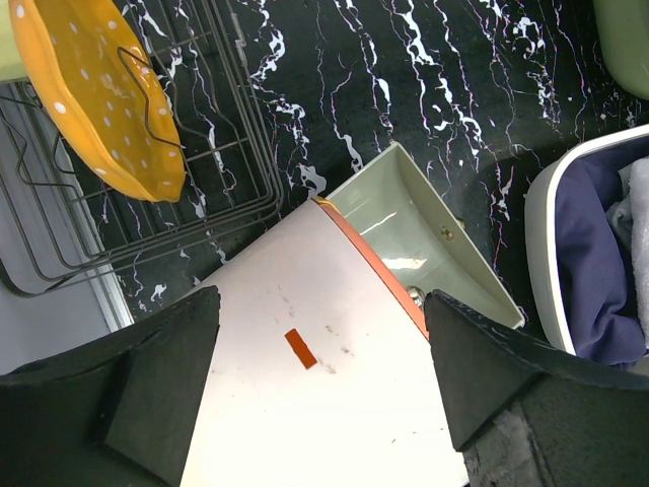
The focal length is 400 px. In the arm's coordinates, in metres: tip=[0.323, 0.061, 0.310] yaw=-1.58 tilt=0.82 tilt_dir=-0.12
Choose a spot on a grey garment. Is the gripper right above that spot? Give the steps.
Grey garment: pixel (619, 215)
Where the gripper would land: (307, 276)
Gap right in the picture ≈ 0.356 m
Gap up in the picture ≈ 0.043 m
Picture right, in the arm's axes = (cos(yaw), sin(yaw)) = (cos(-1.58), sin(-1.58)) = (-0.009, -1.000)
Picture up, in the arm's axes = (-sin(yaw), cos(yaw)) = (1.000, -0.009)
Move = gap right · picture right + gap up · picture up = 0.356 · (-0.009, -1.000) + 0.043 · (1.000, -0.009) = (0.040, -0.356) m
Target = tip + move = (0.323, 0.061) + (0.040, -0.356) = (0.363, -0.295) m
Distance to move = √(0.040² + (-0.356)²) = 0.358 m
Lined up (within 0.02 m)? 0.358 ≥ 0.02, so no
